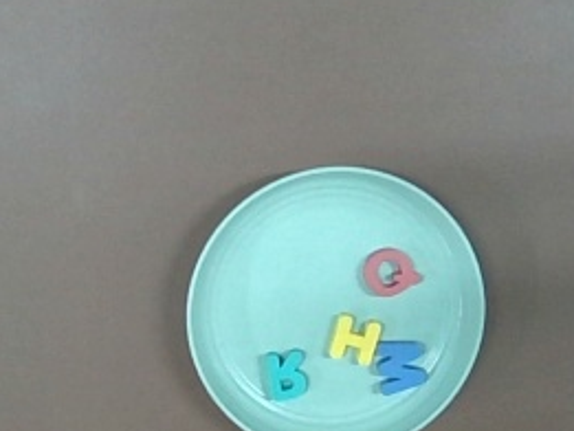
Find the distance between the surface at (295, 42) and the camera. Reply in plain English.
The distance from the camera to the surface at (295, 42) is 22.3 inches.
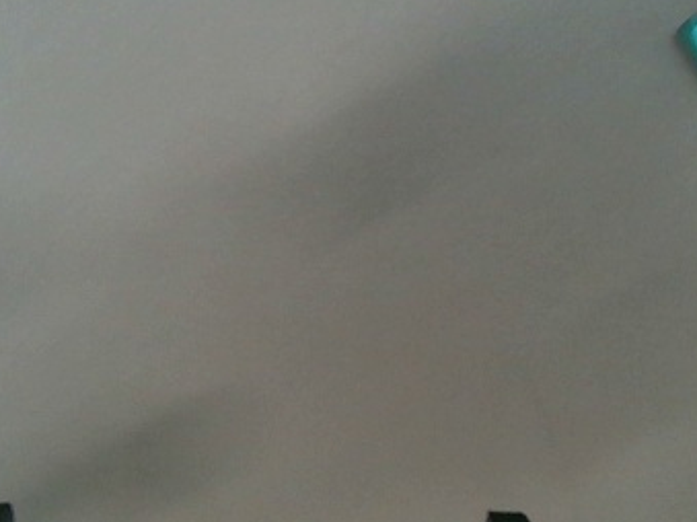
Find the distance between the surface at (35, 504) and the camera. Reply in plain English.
The distance from the camera to the surface at (35, 504) is 11.1 inches.
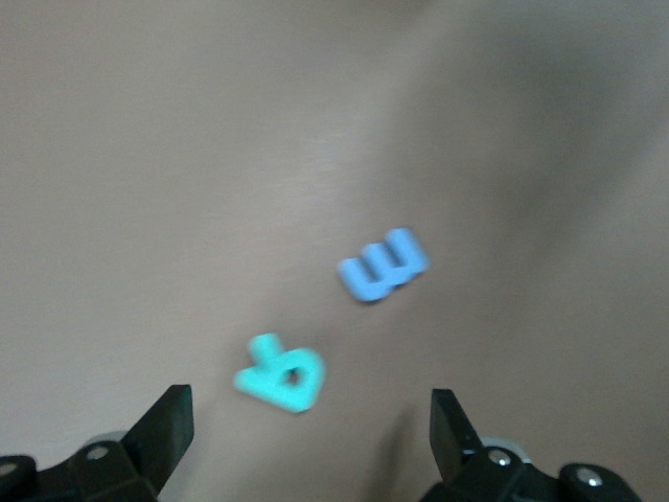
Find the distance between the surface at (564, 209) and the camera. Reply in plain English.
The distance from the camera to the surface at (564, 209) is 8.3 inches.
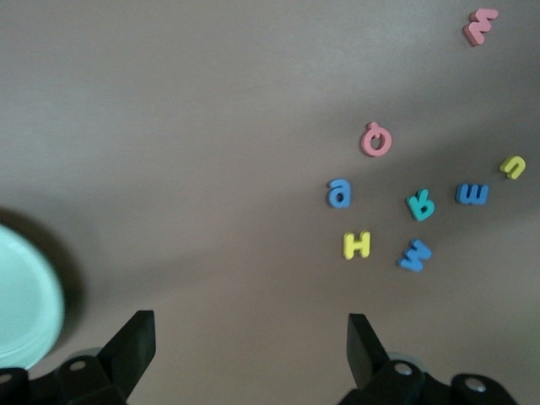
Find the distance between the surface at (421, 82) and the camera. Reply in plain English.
The distance from the camera to the surface at (421, 82) is 14.3 inches.
